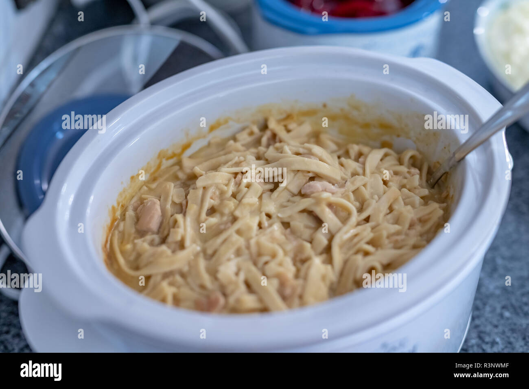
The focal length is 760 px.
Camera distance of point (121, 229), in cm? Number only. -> 54.9
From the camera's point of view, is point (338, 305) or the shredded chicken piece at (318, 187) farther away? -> shredded chicken piece at (318, 187)
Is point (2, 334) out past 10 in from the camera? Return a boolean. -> true
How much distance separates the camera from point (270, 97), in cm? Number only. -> 60.0
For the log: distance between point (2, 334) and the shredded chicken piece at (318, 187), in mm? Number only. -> 285
